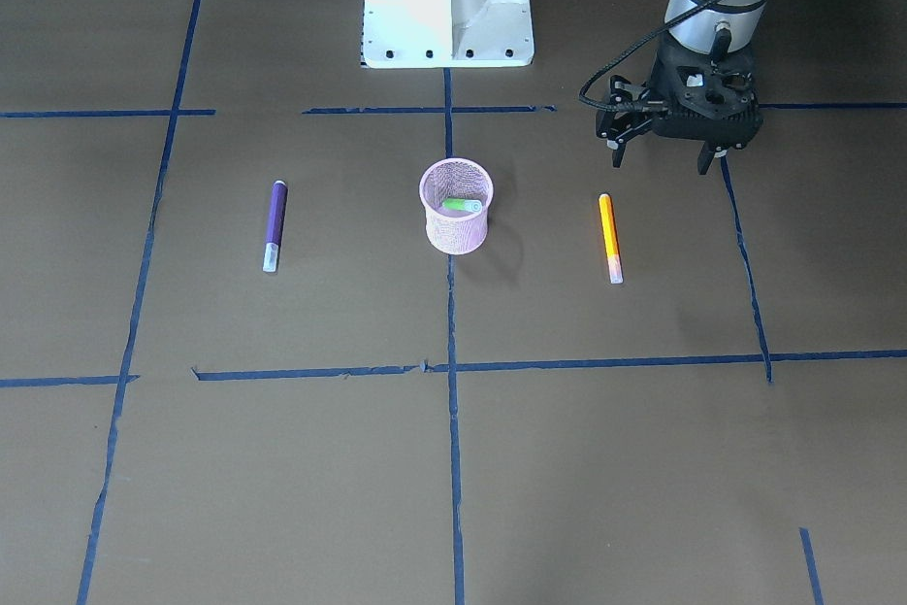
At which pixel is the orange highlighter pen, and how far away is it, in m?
(610, 232), 0.914 m
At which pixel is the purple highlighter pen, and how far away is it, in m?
(278, 194), 0.917 m
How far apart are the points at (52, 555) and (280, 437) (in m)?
0.26
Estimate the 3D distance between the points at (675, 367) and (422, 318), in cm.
32.8
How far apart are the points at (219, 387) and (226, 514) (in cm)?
14.9
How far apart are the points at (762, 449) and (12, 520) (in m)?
0.87
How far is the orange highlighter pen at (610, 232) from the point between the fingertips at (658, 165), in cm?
20.1
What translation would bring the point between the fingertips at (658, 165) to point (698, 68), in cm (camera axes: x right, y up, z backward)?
-0.6, 5.0, 16.5
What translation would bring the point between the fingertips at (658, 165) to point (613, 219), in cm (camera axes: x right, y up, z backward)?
-1.4, -3.8, -20.0
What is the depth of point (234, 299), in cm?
85.5
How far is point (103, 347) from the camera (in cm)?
82.7
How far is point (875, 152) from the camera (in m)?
1.01
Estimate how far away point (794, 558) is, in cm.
75.8
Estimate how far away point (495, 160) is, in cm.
96.4
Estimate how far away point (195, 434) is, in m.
0.79
